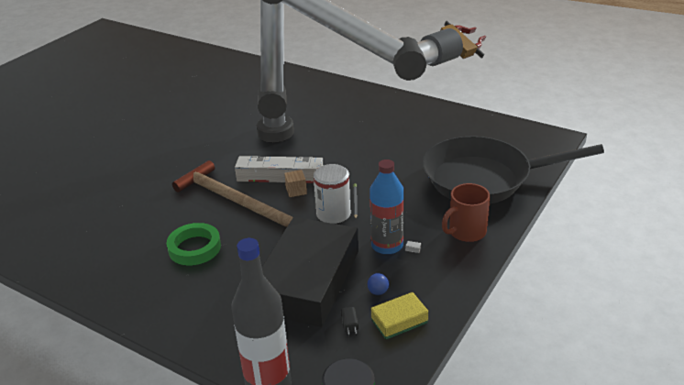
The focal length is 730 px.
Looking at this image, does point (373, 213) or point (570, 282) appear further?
point (570, 282)

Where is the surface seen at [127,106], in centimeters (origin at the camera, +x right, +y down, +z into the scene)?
(-59.6, -23.9, 203.4)

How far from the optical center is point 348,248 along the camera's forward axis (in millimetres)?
1410

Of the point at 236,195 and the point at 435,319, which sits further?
the point at 236,195

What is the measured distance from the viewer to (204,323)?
134.0 centimetres

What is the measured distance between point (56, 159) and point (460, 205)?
3.354ft

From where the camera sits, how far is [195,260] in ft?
4.816

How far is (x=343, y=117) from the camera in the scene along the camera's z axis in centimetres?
193.3

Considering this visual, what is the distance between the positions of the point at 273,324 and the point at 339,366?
0.539ft

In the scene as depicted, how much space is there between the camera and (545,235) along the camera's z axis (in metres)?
2.653

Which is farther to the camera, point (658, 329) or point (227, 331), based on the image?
point (658, 329)

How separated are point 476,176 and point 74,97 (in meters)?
1.175

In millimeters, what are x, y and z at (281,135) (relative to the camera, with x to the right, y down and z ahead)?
(-153, -144, 1831)

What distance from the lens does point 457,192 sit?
1.505 m

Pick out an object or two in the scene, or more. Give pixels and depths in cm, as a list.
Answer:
- ball (378,284): 135.5 cm
- hammer (228,192): 163.5 cm
- mug (468,216): 146.0 cm
- bottle (259,330): 109.1 cm

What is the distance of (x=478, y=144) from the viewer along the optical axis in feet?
5.715

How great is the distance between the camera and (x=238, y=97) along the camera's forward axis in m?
2.051

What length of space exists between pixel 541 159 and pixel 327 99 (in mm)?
643
